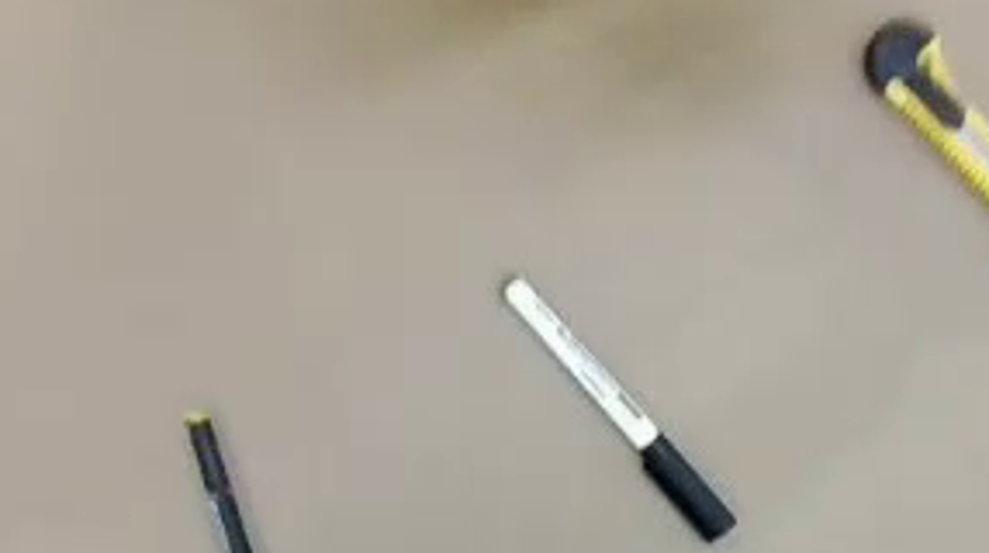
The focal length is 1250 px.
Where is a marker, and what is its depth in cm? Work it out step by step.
Pixel: (679, 482)
Edge pixels: (507, 283), (724, 534)
Apparent span = √((724 − 507)² + (534 − 283)²) = 332 px
Physical span ≈ 13.6 cm
Distance = focal length × physical span / apparent span = 1250 × 13.6 / 332 = 51.2 cm
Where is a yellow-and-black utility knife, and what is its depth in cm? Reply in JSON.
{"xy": [904, 63], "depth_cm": 51.1}
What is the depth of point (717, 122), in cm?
51.8
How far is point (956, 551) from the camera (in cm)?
52.1
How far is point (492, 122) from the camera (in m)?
0.514
